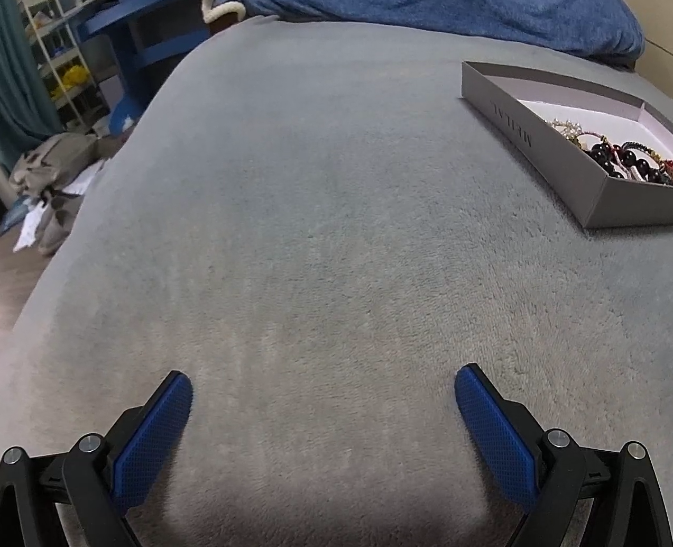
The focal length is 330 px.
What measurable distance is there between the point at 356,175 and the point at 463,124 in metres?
0.12

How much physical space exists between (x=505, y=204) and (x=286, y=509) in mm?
175

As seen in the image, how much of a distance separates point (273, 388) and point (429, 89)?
30.7cm

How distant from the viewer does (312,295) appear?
0.431ft

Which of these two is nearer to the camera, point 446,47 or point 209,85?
point 209,85

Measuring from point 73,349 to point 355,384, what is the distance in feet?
0.43

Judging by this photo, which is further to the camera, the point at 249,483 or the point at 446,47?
the point at 446,47

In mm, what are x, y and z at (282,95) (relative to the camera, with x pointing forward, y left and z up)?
(279, 51, 173)

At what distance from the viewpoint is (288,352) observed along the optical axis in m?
0.12

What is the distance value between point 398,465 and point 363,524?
2.2cm

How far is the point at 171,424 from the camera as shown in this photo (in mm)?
86

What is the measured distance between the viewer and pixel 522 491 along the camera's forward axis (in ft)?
0.18

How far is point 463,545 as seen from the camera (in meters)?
0.07

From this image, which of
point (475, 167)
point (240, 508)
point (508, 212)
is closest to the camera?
point (240, 508)

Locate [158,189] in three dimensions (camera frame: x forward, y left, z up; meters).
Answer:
(0.190, 0.119, 0.057)

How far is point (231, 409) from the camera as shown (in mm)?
102

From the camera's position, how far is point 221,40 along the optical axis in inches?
17.67

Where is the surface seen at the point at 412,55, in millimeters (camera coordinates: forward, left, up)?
(380, -111, 310)

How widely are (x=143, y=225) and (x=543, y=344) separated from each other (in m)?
0.21

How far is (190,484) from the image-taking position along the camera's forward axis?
0.08 metres

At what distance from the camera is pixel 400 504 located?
3.12 inches

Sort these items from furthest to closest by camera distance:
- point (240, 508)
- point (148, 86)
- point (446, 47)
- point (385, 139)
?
point (148, 86), point (446, 47), point (385, 139), point (240, 508)

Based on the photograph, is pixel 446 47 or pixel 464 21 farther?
pixel 464 21
